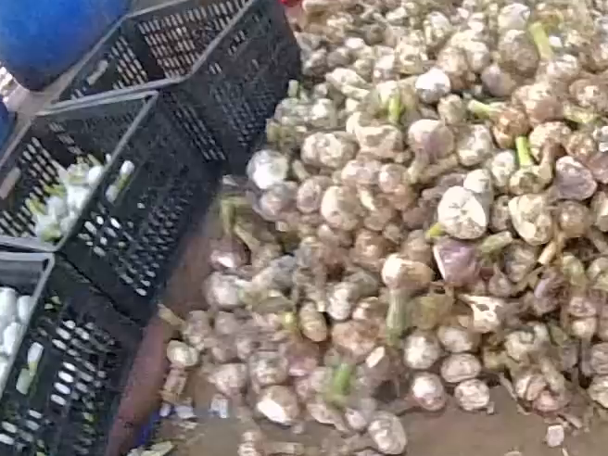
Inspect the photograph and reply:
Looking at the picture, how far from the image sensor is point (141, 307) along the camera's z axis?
2.960 ft

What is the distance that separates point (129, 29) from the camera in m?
1.179

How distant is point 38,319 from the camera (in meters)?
0.715

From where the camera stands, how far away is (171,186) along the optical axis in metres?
0.946

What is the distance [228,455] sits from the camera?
857mm
